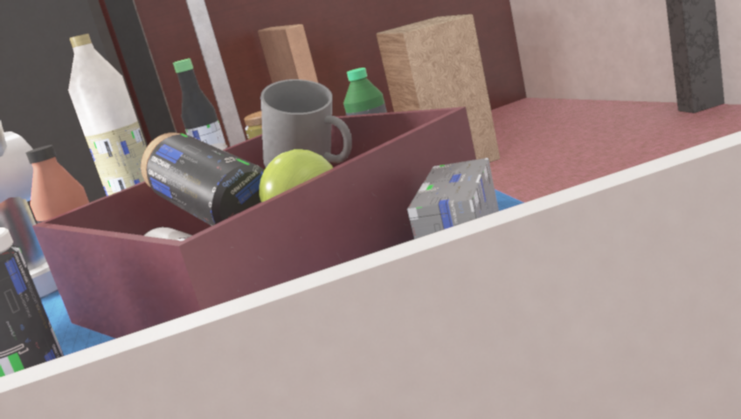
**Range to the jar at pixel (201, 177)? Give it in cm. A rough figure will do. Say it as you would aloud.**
Seventy-three centimetres.

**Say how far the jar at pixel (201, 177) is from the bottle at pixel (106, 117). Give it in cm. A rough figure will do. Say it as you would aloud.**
Fifty-two centimetres.

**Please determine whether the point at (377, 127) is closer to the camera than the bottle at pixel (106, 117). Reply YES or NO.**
YES.

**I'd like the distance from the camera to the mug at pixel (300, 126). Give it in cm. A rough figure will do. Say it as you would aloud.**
Eighty-six centimetres.

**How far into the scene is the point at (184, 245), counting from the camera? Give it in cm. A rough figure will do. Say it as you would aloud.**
Fifty-seven centimetres.

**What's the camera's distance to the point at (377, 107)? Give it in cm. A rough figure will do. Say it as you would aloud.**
One hundred fifteen centimetres.

